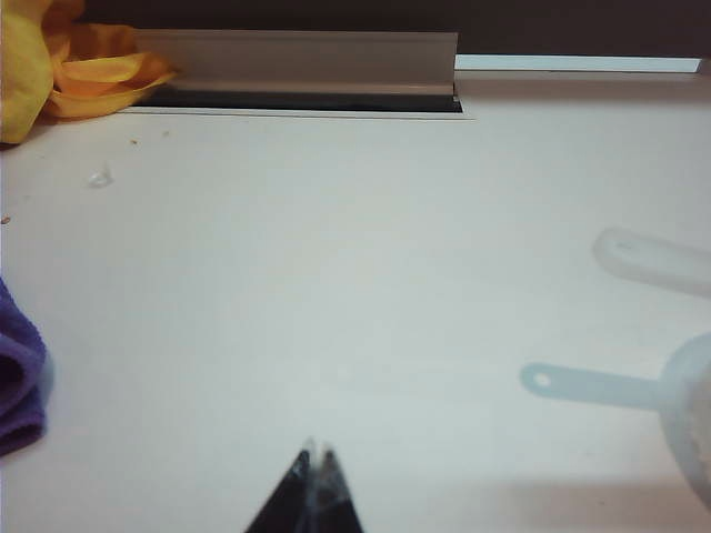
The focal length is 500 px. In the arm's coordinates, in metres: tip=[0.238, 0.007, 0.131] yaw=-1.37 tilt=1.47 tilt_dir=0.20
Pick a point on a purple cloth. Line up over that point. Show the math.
Purple cloth: at (23, 352)
Spot straight below the gripper: below the image
Error right in the image ≈ -0.153 m
Error up in the image ≈ 0.114 m
Image right, in the arm's axes = (cos(yaw), sin(yaw)) = (cos(-1.37), sin(-1.37)) = (0.199, -0.980)
Image up, in the arm's axes = (-sin(yaw), cos(yaw)) = (0.980, 0.199)
Move = error right × image right + error up × image up = -0.153 × (0.199, -0.980) + 0.114 × (0.980, 0.199) = (0.081, 0.173) m
Goal = tip + move = (0.238, 0.007) + (0.081, 0.173) = (0.319, 0.180) m
Distance to move = √(0.081² + 0.173²) = 0.191 m
Lined up already (within 0.02 m)? 0.191 ≥ 0.02, so no
